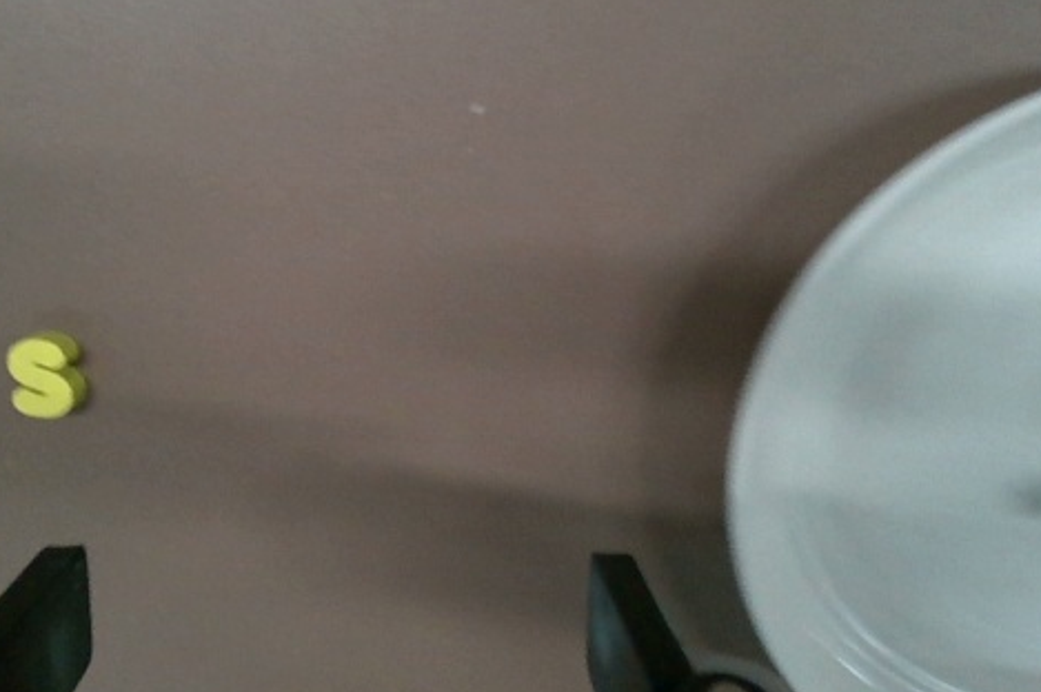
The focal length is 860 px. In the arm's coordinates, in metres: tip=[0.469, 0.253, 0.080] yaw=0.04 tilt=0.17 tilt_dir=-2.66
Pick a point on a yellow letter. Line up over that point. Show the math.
Yellow letter: pixel (38, 362)
Where the gripper would land: (409, 412)
Gap right in the image: about -0.109 m
Gap up in the image: about 0.013 m
Image right, in the arm's axes = (cos(yaw), sin(yaw)) = (cos(0.04), sin(0.04)) = (0.999, 0.040)
Image up, in the arm's axes = (-sin(yaw), cos(yaw)) = (-0.040, 0.999)
Move = gap right * image right + gap up * image up = -0.109 * (0.999, 0.040) + 0.013 * (-0.040, 0.999) = (-0.109, 0.009) m
Target = tip + move = (0.469, 0.253) + (-0.109, 0.009) = (0.360, 0.262) m
Length of the move = sqrt((-0.109)^2 + 0.009^2) = 0.109 m
Lined up before moving (within 0.02 m)? 0.109 >= 0.02, so no
